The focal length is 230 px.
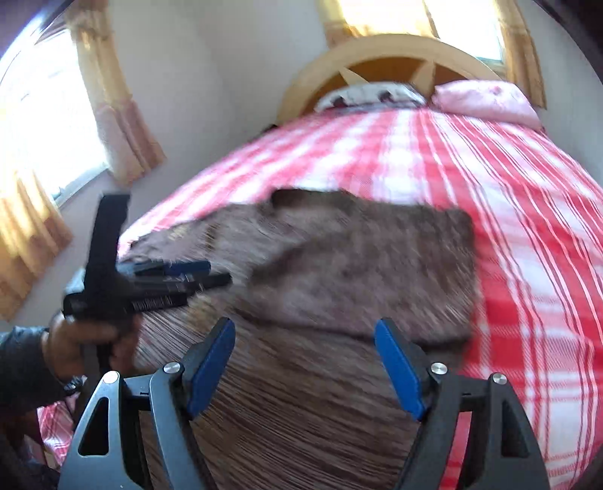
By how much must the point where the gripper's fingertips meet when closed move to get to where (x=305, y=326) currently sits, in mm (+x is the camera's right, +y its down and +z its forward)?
(0, 21, 59)

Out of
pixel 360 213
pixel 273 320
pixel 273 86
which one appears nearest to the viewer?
pixel 273 320

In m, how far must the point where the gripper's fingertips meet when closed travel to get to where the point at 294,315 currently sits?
0.075

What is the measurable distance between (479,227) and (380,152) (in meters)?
0.348

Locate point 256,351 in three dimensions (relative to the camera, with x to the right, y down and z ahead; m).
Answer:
(-0.041, 0.079, 0.183)

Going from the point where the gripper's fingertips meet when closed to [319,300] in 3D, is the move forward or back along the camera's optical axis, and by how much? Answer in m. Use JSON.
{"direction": "forward", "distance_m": 0.077}

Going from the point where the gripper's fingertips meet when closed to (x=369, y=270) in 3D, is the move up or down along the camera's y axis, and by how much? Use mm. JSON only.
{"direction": "up", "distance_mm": 25}

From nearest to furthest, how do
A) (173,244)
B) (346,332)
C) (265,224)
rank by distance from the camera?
(346,332) < (265,224) < (173,244)

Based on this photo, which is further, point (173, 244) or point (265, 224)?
point (173, 244)

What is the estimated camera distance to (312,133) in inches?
34.48

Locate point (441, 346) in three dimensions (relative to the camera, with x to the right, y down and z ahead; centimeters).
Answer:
(9.3, 5.9, 12.7)

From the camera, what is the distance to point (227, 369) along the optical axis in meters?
0.175

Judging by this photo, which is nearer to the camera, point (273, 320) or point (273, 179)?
point (273, 320)

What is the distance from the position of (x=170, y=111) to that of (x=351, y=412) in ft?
6.591

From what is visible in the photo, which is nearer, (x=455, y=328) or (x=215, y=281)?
(x=455, y=328)

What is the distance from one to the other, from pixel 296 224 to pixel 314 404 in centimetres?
24.4

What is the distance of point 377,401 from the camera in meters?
0.119

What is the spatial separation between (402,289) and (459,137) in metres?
0.606

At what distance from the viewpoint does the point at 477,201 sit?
25.7 cm

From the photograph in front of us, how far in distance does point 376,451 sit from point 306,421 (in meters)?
0.050

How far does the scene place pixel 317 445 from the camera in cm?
10.8

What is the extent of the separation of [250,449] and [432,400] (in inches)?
5.15

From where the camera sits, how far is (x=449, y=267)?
0.602ft

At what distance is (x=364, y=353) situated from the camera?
151mm

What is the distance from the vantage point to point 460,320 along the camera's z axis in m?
0.139

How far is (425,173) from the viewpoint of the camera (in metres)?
0.351

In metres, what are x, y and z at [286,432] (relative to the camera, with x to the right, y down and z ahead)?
(-0.011, 0.116, 0.122)
